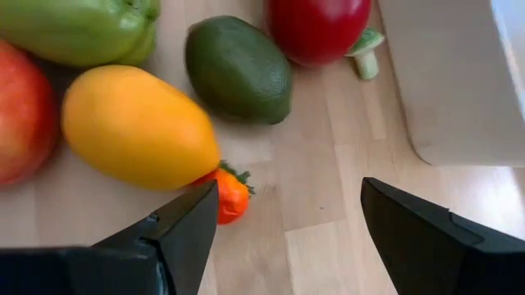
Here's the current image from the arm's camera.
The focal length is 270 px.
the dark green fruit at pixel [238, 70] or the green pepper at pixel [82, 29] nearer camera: The green pepper
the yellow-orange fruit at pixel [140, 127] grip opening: 2.0 inches
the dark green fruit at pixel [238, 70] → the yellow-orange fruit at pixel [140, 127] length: 2.3 inches
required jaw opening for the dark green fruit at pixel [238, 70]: 2.4 inches
